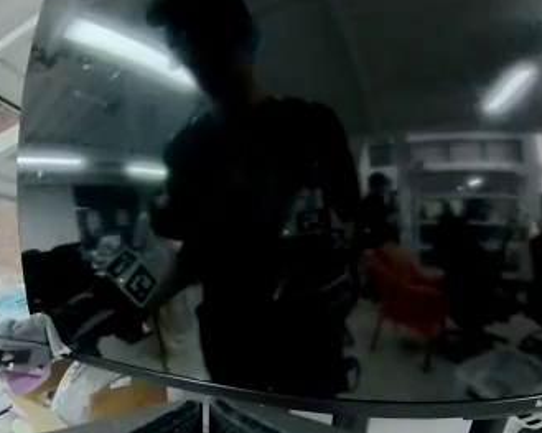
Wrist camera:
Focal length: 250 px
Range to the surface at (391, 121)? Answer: Its depth is about 17.7 cm.
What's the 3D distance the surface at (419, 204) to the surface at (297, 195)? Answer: My estimate is 8.4 cm.
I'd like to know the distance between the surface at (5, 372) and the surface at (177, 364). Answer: I'd say 23.2 cm.
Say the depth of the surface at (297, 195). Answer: Close to 18.5 cm.
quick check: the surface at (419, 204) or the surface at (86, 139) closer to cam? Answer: Going with the surface at (419, 204).
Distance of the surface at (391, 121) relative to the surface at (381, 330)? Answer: That's roughly 14.5 cm.
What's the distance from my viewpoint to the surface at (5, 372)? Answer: The surface at (5, 372) sits about 14.4 cm away.
